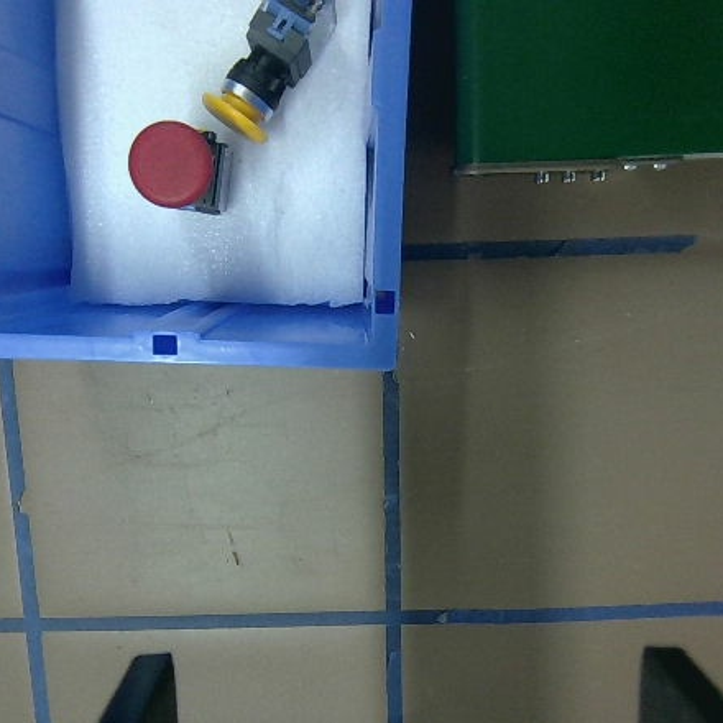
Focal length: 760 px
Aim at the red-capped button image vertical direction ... up
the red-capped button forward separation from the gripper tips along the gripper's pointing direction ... 19.8 cm
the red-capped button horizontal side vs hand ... left
